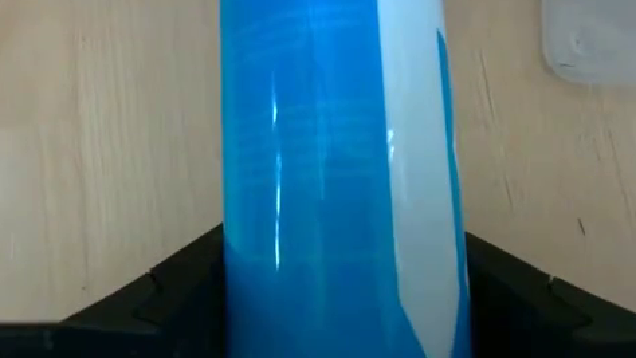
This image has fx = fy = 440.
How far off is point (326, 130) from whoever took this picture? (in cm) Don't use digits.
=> seven centimetres
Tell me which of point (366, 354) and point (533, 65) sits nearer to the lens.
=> point (366, 354)
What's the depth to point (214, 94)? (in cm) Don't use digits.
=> eleven centimetres
